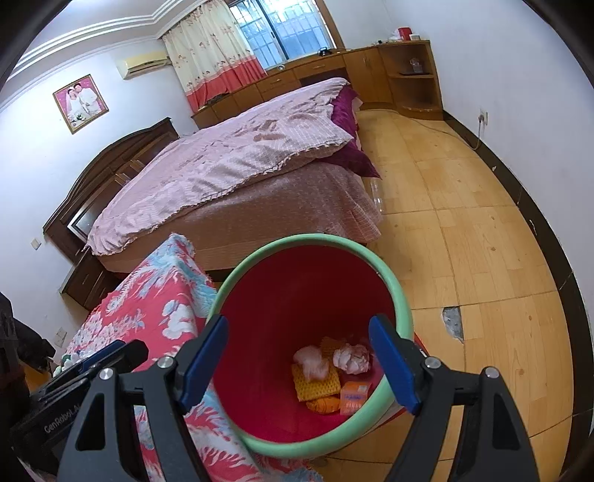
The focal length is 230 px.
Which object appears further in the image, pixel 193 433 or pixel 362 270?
pixel 362 270

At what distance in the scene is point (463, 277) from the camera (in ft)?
2.151

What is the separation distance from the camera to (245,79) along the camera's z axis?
2.307 metres

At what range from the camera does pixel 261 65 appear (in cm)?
231.4

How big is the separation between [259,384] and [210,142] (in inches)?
62.00

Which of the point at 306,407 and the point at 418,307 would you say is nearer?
the point at 306,407

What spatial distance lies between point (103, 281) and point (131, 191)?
2.542 ft

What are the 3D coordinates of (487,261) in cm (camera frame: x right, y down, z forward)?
(72.0, 1.3, 64.5)

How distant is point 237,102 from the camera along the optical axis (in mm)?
2452

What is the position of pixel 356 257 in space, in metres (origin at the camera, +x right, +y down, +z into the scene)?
(0.063, 0.000, 0.238)

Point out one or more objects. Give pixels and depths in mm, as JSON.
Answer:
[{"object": "orange box", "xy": [355, 397], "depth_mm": 311}]

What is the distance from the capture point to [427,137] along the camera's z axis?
1.370m

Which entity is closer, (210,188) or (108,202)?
(210,188)

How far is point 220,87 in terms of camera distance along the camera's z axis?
2.382 meters

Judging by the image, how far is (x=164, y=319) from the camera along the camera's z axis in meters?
0.252

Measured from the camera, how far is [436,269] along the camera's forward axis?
2.374 feet

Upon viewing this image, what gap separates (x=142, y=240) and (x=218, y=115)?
2.603 metres

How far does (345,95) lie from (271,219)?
4.229ft
